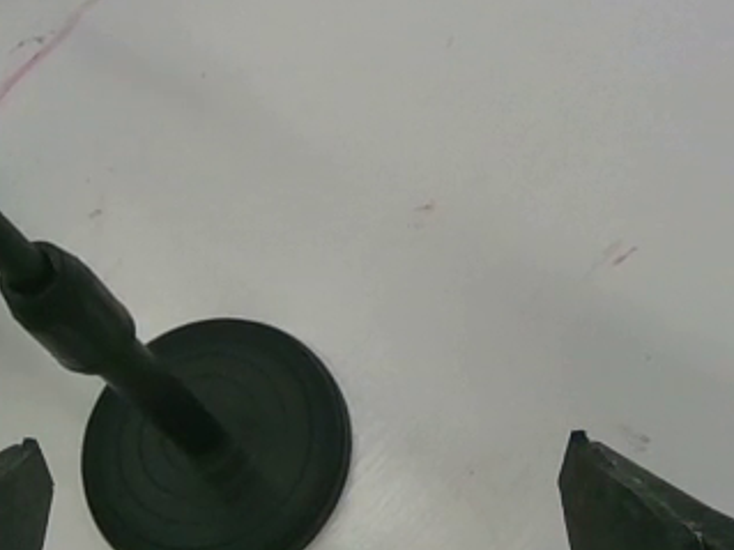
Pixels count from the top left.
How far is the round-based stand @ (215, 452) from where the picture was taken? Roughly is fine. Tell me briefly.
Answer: Approximately 34 cm.
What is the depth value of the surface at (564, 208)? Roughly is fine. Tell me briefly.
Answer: About 38 cm from the camera.
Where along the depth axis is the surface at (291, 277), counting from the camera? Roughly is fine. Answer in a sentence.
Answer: It's 39 cm away.
